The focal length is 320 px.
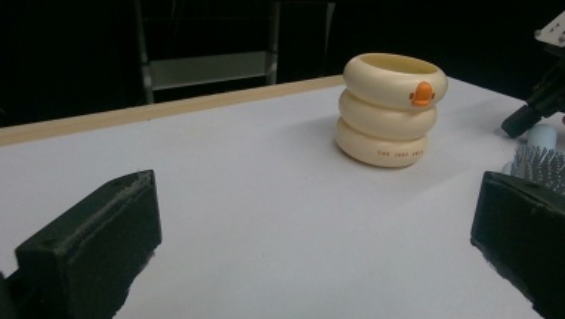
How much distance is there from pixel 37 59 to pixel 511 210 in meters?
1.538

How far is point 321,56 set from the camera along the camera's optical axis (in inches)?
93.48

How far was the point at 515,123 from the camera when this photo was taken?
16.33 inches

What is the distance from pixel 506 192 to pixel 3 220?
0.976ft

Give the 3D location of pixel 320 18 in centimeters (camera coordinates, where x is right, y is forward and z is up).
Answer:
(25.8, 216.8, 96.0)

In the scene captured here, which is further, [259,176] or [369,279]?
[259,176]

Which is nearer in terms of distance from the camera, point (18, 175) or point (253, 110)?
point (18, 175)

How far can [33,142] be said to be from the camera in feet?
1.063

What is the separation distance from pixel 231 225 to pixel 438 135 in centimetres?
31.4

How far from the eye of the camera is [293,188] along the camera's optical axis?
0.293 meters

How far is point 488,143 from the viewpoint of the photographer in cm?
41.0

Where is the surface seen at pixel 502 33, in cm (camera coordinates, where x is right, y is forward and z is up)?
(70.0, 100.3, 40.3)

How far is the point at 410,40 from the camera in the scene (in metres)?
1.279

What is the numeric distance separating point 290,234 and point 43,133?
299 millimetres

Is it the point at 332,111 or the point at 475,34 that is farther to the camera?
the point at 475,34

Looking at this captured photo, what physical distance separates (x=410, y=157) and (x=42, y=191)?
0.334m

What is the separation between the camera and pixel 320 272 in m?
0.212

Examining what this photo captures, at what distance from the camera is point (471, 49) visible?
3.560 feet

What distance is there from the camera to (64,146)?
0.322 meters

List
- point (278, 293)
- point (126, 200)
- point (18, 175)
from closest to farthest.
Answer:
point (126, 200), point (278, 293), point (18, 175)

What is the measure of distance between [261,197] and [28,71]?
1.380 metres

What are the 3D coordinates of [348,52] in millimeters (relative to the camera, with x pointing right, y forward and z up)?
(327, 1582, 532)

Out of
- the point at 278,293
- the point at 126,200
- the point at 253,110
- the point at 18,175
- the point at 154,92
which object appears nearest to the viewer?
the point at 126,200
